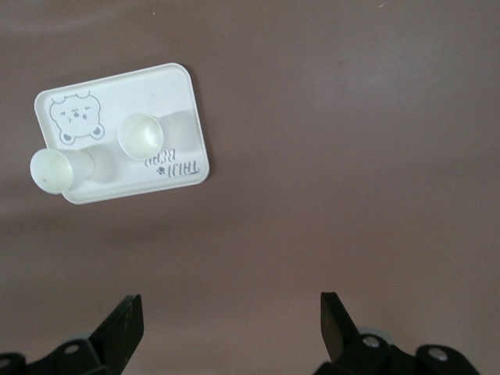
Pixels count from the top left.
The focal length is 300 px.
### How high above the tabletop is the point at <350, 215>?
0.0 cm.

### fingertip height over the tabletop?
41.8 cm.

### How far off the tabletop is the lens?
56.4 cm.

